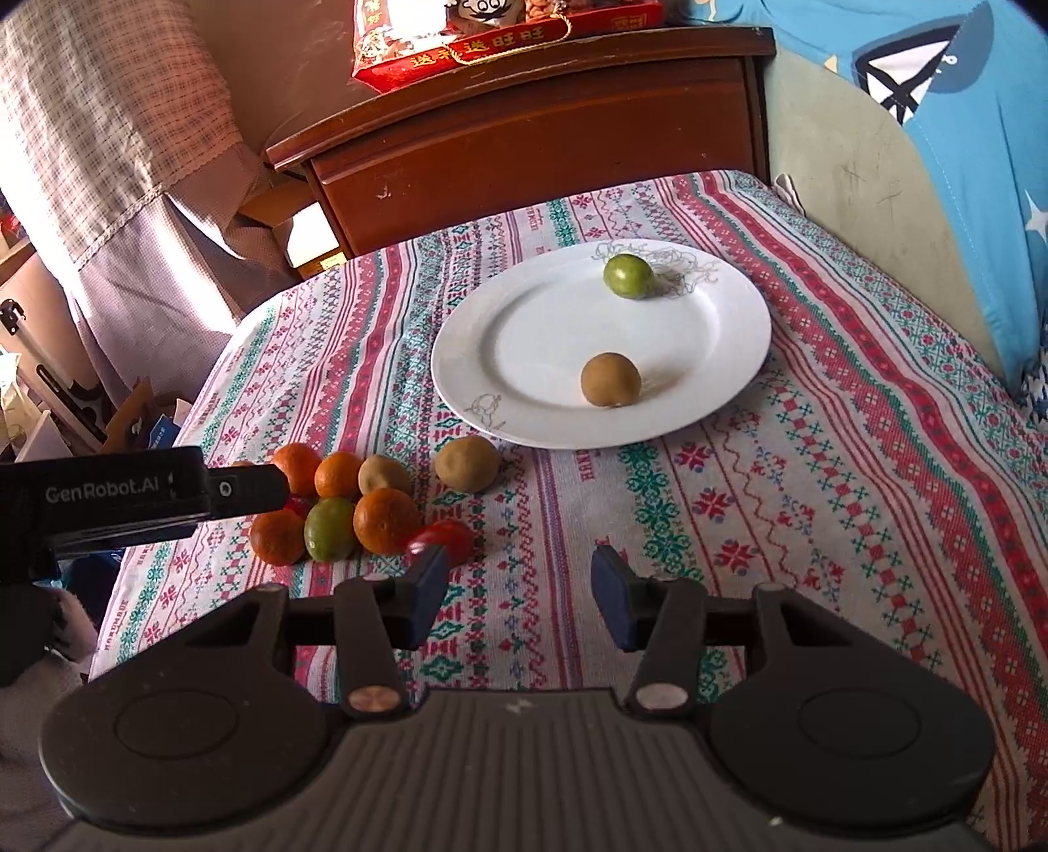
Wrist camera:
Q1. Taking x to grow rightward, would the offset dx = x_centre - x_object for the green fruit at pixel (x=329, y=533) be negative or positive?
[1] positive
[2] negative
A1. 1

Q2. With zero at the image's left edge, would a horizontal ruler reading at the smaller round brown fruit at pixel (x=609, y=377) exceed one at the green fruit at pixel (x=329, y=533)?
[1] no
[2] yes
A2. 2

